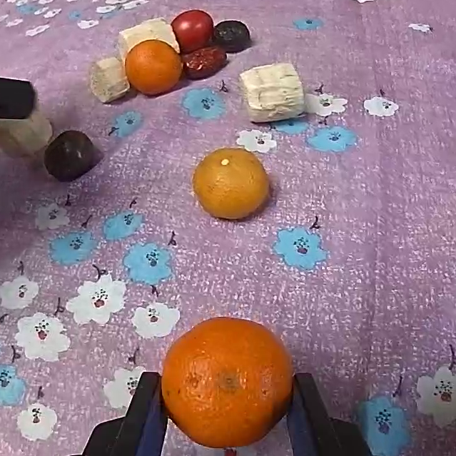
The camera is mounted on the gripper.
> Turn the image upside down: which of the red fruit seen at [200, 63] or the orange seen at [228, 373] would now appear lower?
the red fruit
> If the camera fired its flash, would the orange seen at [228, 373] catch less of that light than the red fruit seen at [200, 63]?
no
